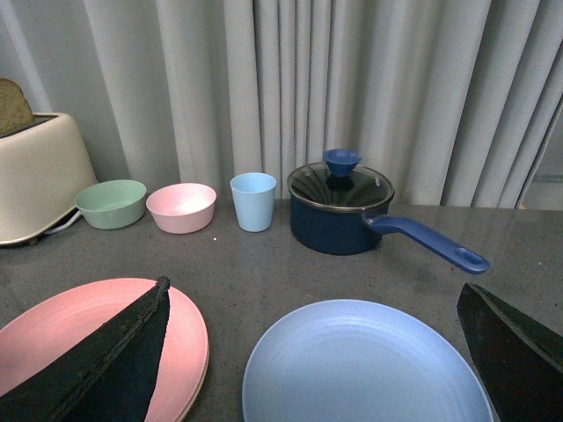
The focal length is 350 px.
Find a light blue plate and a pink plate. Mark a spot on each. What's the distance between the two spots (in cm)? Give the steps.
Light blue plate: pixel (343, 360), depth: about 37.8 cm
Pink plate: pixel (55, 324), depth: about 40.2 cm
Difference across the image: about 33.0 cm
Depth difference = 40.2 - 37.8 = 2.4 cm
Straight-line distance = sqrt(difference across the image^2 + depth difference^2) = sqrt(33.0^2 + 2.4^2) = 33.1 cm
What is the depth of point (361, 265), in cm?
53.8
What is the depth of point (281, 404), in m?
0.332
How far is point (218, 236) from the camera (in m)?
0.610
